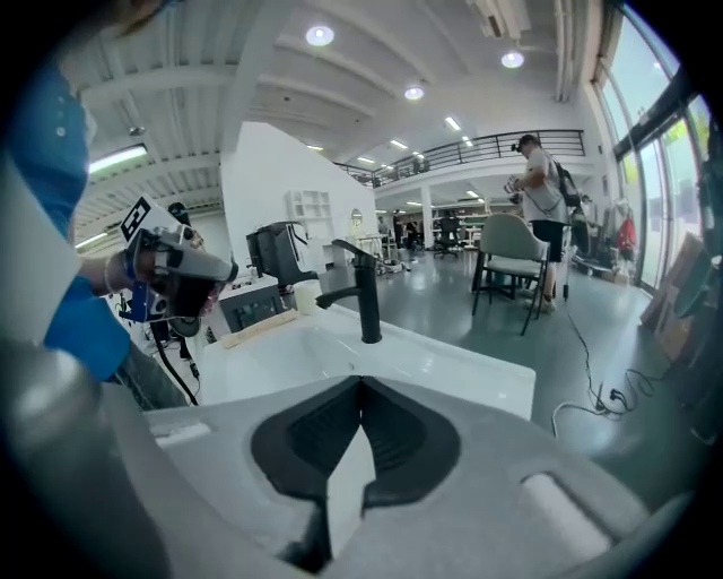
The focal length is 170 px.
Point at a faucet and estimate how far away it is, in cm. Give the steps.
Pixel: (365, 264)
Endpoints: (322, 294), (377, 290)
Size in the image = sqrt((377 - 322)**2 + (294 - 290)**2) = 55 px
True size ~ 9.9 cm
Distance from the camera = focal length * true size / size in the image = 170 * 9.9 / 55 = 30.6 cm
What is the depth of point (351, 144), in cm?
646.3
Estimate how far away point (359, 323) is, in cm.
42.1
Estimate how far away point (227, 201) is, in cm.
203.8
